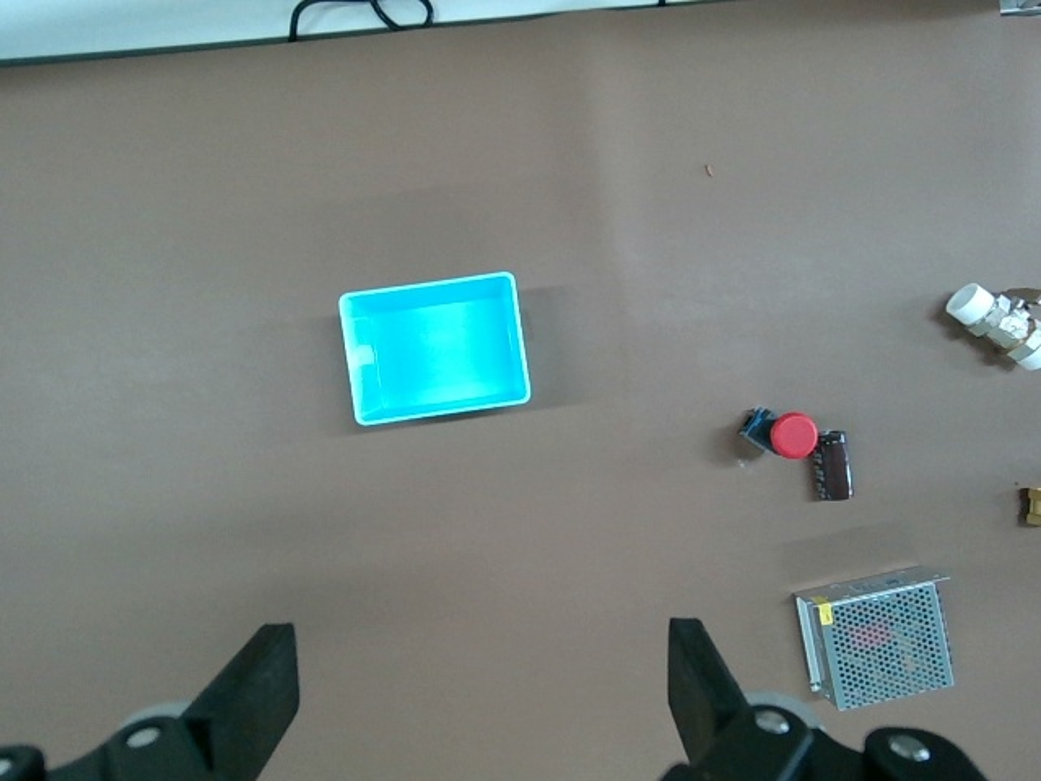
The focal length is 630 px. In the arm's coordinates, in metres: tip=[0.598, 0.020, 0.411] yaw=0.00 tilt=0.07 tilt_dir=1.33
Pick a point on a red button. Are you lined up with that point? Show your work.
Red button: pixel (792, 435)
Going straight down, the gripper lands at: (508, 455)
Error right in the picture ≈ 0.235 m
Error up in the picture ≈ 0.021 m
Picture right, in the arm's axes = (cos(yaw), sin(yaw)) = (cos(0.00), sin(0.00)) = (1.000, 0.000)
Picture up, in the arm's axes = (-sin(yaw), cos(yaw)) = (0.000, 1.000)
Move = error right × picture right + error up × picture up = 0.235 × (1.000, 0.000) + 0.021 × (0.000, 1.000) = (0.235, 0.021) m
Target = tip + move = (0.598, 0.020) + (0.235, 0.021) = (0.833, 0.041) m
Length of the move = √(0.235² + 0.021²) = 0.236 m
Lined up (within 0.02 m)? 0.236 ≥ 0.02, so no
